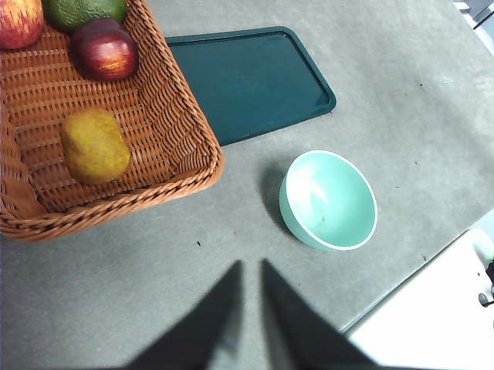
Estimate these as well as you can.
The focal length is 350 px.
How far in front of the tool tip does the yellow-brown fruit sit along the gripper's pointing direction, ignoring sideways offset, in mm? -> 194 mm.
Checking alignment with the yellow-brown fruit: does the arm go left or right? -> Left.
